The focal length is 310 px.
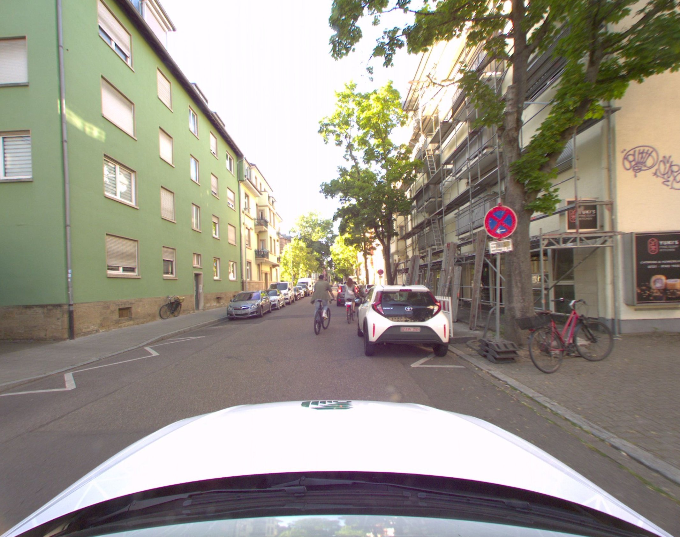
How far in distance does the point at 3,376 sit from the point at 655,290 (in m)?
13.8

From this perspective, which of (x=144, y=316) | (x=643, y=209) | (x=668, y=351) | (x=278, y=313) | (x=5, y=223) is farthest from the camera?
(x=278, y=313)

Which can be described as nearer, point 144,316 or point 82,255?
point 82,255

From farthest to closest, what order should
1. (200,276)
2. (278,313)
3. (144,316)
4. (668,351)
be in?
(200,276) > (278,313) > (144,316) > (668,351)

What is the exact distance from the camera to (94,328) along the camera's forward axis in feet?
33.4

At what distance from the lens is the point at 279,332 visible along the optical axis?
9973 millimetres

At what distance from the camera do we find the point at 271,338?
896 cm

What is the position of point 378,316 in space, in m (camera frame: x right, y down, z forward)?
(0.76, 0.99, 6.43)

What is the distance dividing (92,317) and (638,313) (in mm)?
15649

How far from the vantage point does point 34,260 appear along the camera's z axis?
360 inches

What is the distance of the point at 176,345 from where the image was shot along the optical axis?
28.1ft

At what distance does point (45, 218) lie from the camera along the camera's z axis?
363 inches

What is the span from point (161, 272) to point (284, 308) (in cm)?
921

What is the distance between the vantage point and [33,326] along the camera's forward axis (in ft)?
29.6

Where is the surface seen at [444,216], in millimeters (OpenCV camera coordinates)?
(5897, -2873, 18302)

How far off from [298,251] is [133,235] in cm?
5112

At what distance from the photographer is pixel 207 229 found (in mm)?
20297

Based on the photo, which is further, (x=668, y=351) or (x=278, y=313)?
(x=278, y=313)

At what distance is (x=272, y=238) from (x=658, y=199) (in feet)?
108

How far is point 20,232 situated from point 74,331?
11.4 feet

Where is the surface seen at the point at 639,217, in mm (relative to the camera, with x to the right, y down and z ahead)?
(6843, -1131, 7621)

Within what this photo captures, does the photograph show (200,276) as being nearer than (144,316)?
No

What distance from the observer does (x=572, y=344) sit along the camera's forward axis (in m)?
5.38
